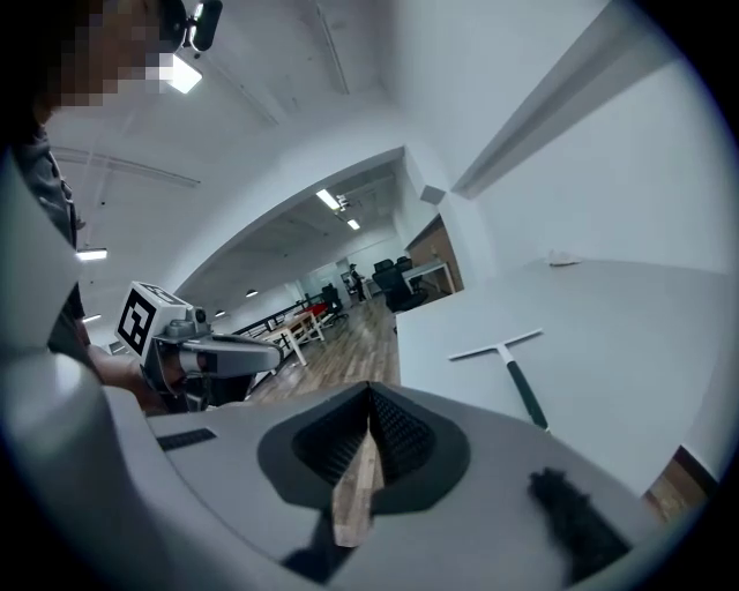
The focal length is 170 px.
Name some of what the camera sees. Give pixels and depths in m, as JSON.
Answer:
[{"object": "squeegee", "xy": [508, 360], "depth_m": 0.298}]

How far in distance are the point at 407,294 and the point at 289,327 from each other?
2035 millimetres

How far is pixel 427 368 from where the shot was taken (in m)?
0.436

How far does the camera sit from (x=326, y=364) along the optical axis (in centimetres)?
254.2

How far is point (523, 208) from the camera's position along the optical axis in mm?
824

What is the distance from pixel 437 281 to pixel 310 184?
10.453 feet

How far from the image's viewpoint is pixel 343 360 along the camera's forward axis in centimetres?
247.0

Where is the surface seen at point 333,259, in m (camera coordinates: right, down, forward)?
(-1.210, -1.219, 5.348)

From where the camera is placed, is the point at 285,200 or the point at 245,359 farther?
the point at 285,200

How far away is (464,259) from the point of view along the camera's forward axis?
1.653 metres

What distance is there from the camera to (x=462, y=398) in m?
0.293

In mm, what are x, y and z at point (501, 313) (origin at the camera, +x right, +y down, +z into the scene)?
(442, 53, 515)

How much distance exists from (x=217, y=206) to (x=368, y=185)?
2.837 metres

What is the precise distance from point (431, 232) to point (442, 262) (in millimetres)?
595

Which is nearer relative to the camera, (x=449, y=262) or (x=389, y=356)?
(x=389, y=356)

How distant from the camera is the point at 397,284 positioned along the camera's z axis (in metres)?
2.659

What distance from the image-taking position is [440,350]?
49.2 centimetres
